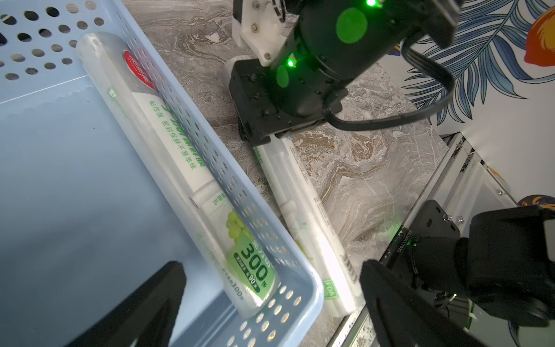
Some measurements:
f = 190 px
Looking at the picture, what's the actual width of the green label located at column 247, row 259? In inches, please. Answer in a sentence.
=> My estimate is 1.3 inches.
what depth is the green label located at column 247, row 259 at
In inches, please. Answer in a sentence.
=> It's about 7.1 inches away.
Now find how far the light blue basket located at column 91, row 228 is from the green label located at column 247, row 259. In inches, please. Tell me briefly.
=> Straight line: 5.9 inches.
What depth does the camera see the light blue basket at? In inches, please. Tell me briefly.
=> Depth: 7.2 inches.
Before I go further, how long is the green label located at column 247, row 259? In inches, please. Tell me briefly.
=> 2.0 inches end to end.
